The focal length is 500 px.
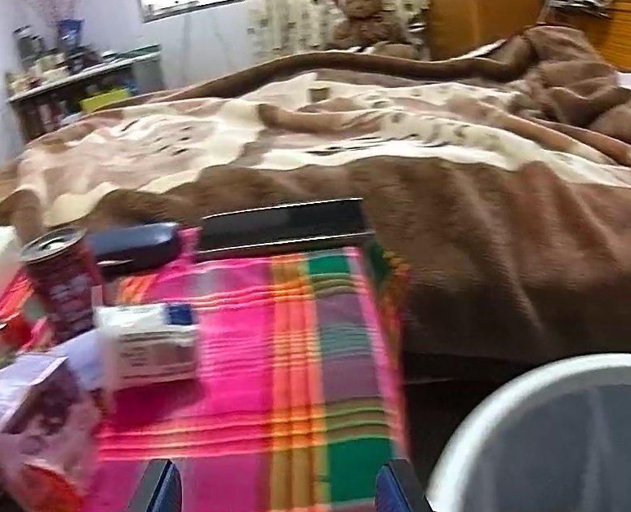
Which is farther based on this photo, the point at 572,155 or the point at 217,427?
the point at 572,155

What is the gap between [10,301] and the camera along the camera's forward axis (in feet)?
1.388

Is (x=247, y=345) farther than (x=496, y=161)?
No

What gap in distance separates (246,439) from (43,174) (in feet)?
2.865

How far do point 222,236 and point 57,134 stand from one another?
115.5 cm

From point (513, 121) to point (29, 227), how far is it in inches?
34.64

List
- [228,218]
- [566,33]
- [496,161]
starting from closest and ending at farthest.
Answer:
[228,218] → [496,161] → [566,33]

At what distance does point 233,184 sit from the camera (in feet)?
2.137

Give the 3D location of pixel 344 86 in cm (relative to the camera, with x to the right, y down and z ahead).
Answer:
(9.1, -50.4, 142.8)

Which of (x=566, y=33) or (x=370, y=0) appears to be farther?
(x=370, y=0)

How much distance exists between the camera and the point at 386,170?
67.3 cm

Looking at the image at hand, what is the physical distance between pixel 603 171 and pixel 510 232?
239 mm

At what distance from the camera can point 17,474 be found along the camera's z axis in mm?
193

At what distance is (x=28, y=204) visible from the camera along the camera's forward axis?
2.269 ft

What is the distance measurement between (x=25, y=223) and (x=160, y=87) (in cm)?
205.0

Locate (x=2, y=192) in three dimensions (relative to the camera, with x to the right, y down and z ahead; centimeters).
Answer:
(-59.7, -15.1, 84.1)

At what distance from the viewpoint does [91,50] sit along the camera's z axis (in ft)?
7.707

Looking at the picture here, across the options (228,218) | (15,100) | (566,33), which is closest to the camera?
(228,218)

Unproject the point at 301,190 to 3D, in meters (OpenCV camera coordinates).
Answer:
(-0.017, -0.084, 0.642)

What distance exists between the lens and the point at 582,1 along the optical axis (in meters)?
1.466

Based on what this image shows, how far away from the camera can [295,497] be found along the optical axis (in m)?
0.206

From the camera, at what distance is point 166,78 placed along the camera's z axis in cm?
253.8

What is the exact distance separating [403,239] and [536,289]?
0.180 metres
